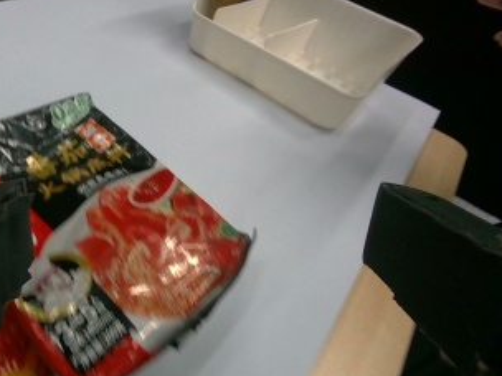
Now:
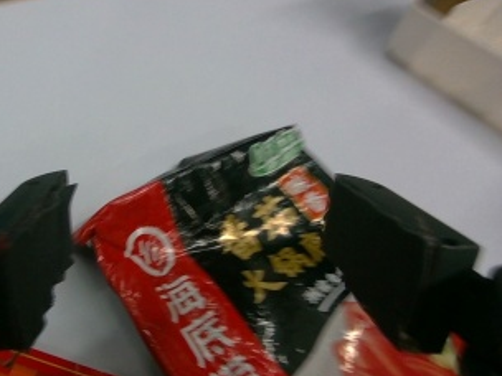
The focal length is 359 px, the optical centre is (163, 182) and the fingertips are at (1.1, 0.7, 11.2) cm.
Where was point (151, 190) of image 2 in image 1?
out of view
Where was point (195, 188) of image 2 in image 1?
[5, 136]
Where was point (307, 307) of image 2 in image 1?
[78, 197]
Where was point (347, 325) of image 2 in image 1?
[98, 199]
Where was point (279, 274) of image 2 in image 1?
[66, 183]
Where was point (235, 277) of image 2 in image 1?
[33, 188]
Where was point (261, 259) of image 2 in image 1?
[55, 176]
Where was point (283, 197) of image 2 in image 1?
[78, 138]
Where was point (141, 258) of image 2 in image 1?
out of view
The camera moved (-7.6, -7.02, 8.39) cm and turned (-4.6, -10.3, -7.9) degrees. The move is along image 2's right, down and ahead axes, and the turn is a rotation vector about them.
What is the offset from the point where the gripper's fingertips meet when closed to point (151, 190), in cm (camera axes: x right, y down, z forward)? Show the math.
Same point in image 1: out of view, so can't triangulate
Depth ≈ 17.3 cm
Right of the camera = (x - centre x) * depth / focal length = (151 - 163) * 17.3 / 359 = -0.6 cm
Down from the camera = (y - centre y) * depth / focal length = (190 - 182) * 17.3 / 359 = 0.4 cm
Offset = (right, down, depth) - fingertips = (-0.6, 0.4, 17.3) - (1.1, 0.7, 11.2) = (-1.7, -0.3, 6.1) cm
Between the fingers? no
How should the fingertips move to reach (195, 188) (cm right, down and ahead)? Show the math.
Same point in image 1: (5, 136)
Lens distortion: small
Without the rotation = (5, 136) rotated by (4.6, 10.3, 7.9) degrees = (84, 94)
Parallax in x = 84 - 195 = -111 px
Pixels from centre = 84 - 163 = -79 px
Depth = (focal length * move right - pixels from centre * move ahead) / parallax = (359 * (-7.6) - (-79) * 8.39) / (-111) = (-2728.4 - (-662.81)) / (-111) = -2065.59 / (-111) = 18.6 cm
Right of the camera = (x - centre x) * depth / focal length = (195 - 163) * 18.6 / 359 = 1.7 cm
Down from the camera = (y - centre y) * depth / focal length = (188 - 182) * 18.6 / 359 = 0.3 cm
Offset = (right, down, depth) - fingertips = (1.7, 0.3, 18.6) - (1.1, 0.7, 11.2) = (0.6, -0.4, 7.4) cm
Between the fingers? no
